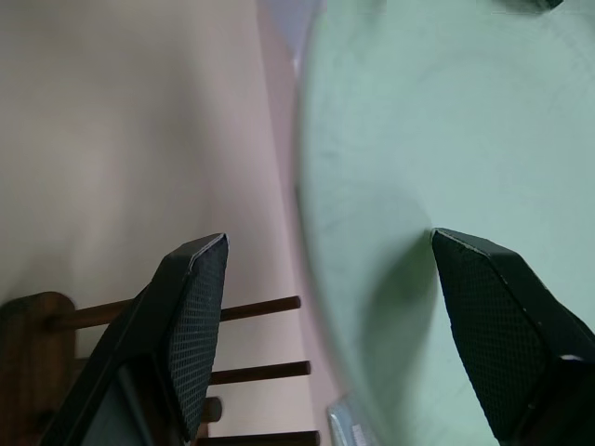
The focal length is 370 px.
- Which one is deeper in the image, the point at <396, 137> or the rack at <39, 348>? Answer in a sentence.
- The rack at <39, 348> is further.
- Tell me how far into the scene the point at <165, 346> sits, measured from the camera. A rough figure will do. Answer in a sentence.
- The point at <165, 346> sits about 6cm away.
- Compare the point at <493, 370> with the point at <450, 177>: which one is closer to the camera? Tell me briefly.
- Going with the point at <493, 370>.
